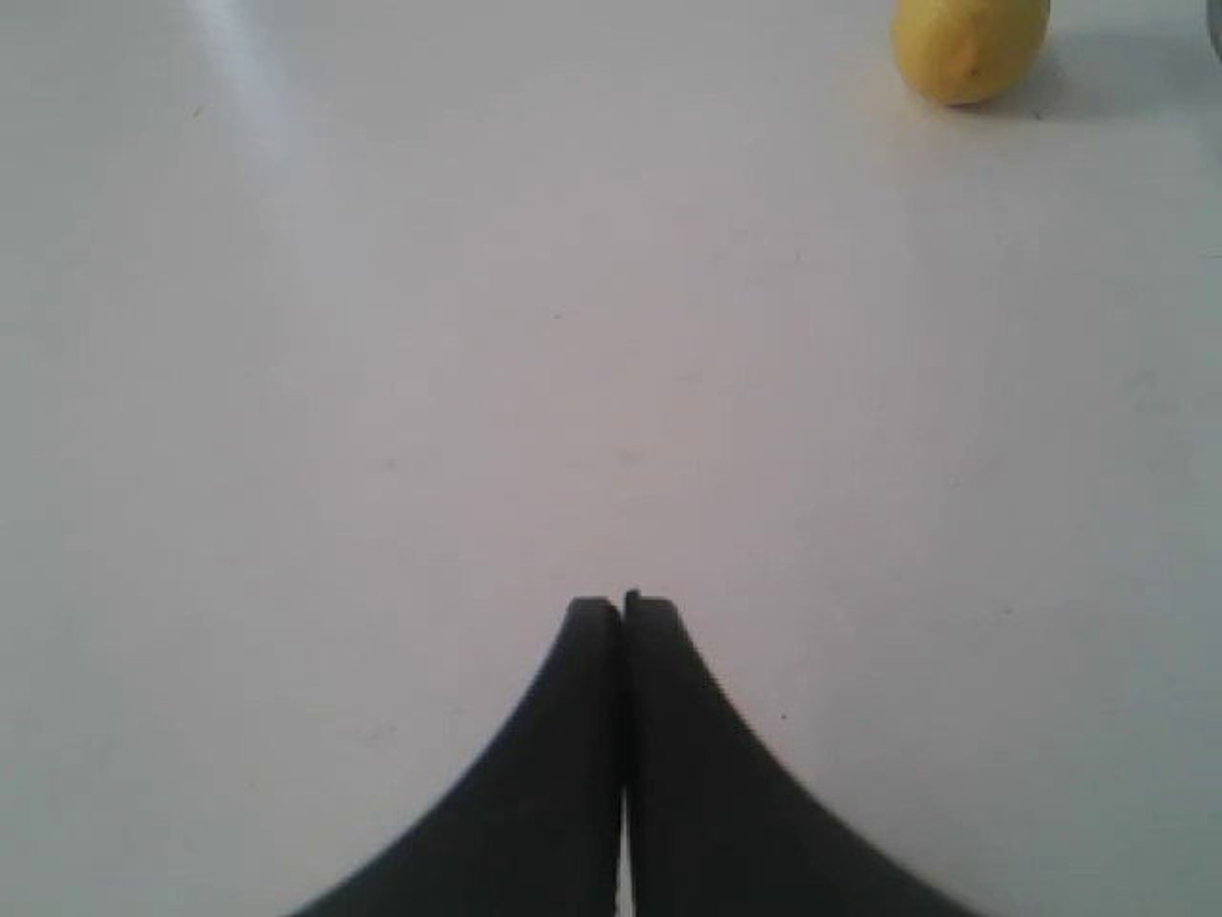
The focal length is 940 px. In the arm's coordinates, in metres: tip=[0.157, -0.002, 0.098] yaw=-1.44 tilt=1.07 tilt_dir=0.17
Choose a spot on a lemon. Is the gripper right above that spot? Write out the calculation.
Lemon: at (972, 42)
Going straight down, the gripper lands at: (648, 891)
Offset right in the picture: about 0.123 m
Offset up in the picture: about 0.268 m
Picture right, in the arm's axes = (cos(yaw), sin(yaw)) = (cos(-1.44), sin(-1.44)) = (0.130, -0.991)
Picture up, in the arm's axes = (-sin(yaw), cos(yaw)) = (0.991, 0.130)
Move = offset right * picture right + offset up * picture up = 0.123 * (0.130, -0.991) + 0.268 * (0.991, 0.130) = (0.282, -0.087) m
Goal = tip + move = (0.157, -0.002) + (0.282, -0.087) = (0.439, -0.089) m
Distance to move = sqrt(0.282^2 + (-0.087)^2) = 0.295 m
Lined up (within 0.02 m)? 0.295 >= 0.02, so no
